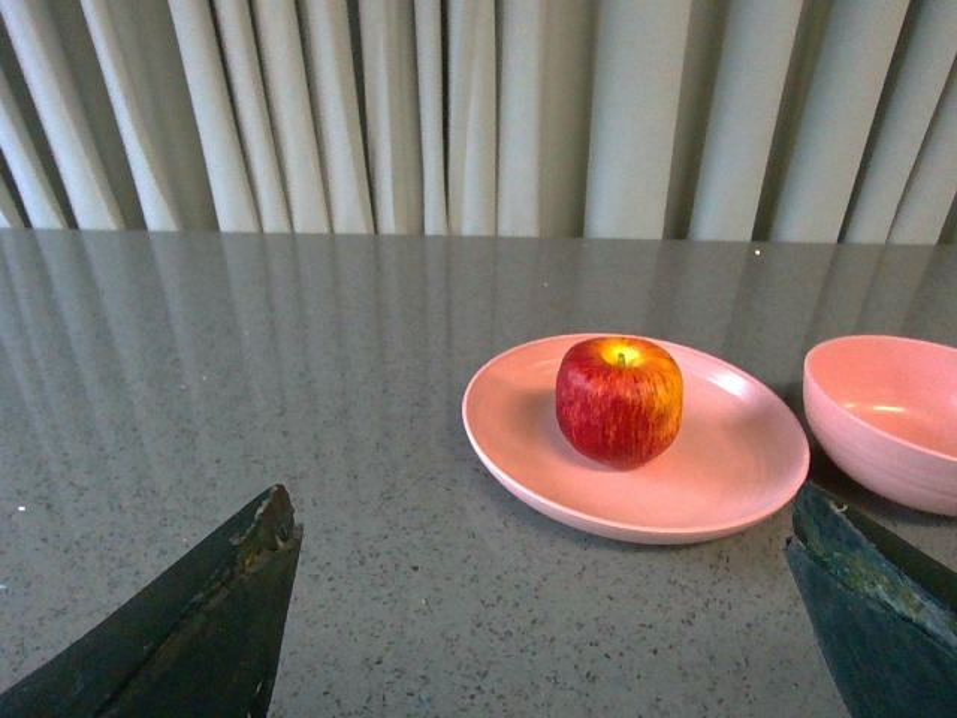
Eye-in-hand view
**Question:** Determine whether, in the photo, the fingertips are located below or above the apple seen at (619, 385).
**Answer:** below

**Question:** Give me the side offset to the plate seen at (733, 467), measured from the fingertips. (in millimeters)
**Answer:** right 138 millimeters

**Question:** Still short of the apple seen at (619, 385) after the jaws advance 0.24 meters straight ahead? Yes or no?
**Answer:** no

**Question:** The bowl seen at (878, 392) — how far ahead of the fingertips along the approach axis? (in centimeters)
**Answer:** 24.2 centimeters

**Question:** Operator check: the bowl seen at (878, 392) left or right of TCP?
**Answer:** right

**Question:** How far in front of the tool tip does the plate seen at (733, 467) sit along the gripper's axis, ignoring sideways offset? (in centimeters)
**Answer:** 18.9 centimeters

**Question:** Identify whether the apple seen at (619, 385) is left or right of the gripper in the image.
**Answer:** right

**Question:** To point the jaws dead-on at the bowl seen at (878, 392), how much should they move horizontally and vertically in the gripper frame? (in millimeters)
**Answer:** right 247 millimeters, down 133 millimeters

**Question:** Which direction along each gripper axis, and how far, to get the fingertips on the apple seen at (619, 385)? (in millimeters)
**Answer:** right 63 millimeters, down 89 millimeters, forward 180 millimeters

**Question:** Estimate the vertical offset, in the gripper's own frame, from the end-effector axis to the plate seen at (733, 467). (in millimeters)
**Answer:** down 151 millimeters

